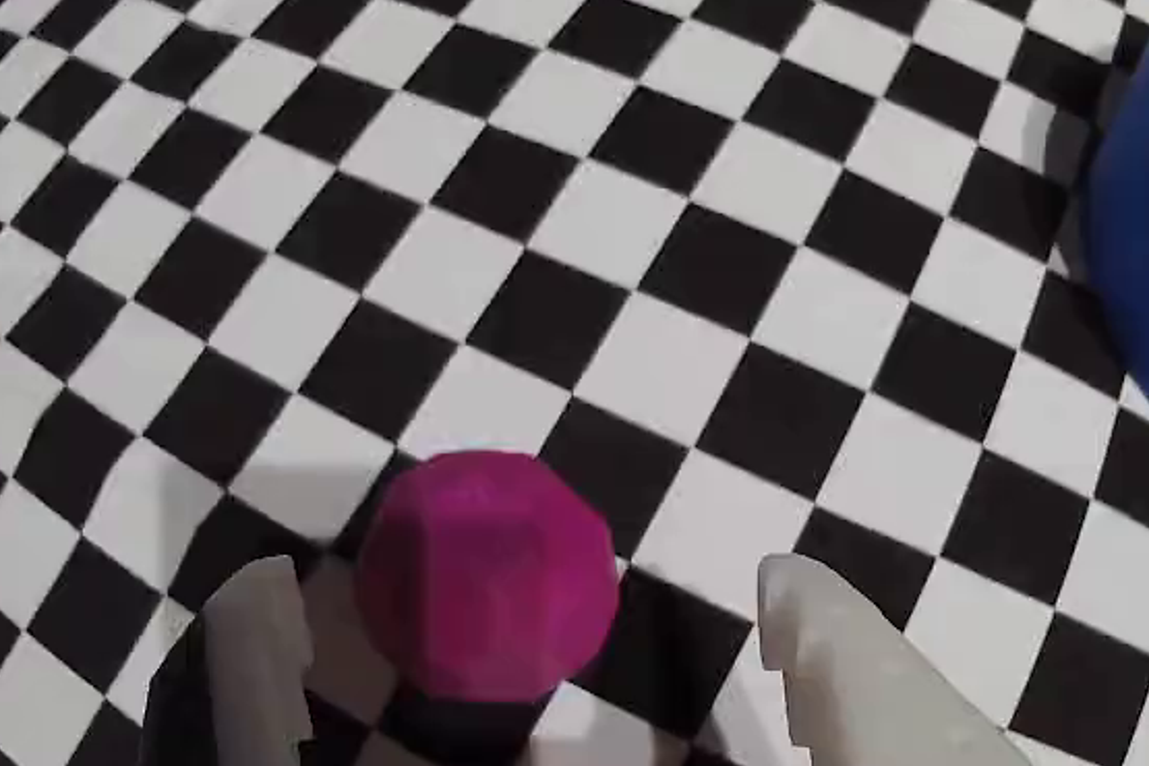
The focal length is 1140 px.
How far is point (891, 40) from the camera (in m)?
0.213
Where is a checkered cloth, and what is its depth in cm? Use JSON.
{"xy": [671, 201], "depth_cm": 19.1}
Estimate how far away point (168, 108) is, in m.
0.203
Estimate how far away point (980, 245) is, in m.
0.190
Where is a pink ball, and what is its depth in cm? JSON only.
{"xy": [487, 580], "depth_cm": 13.1}
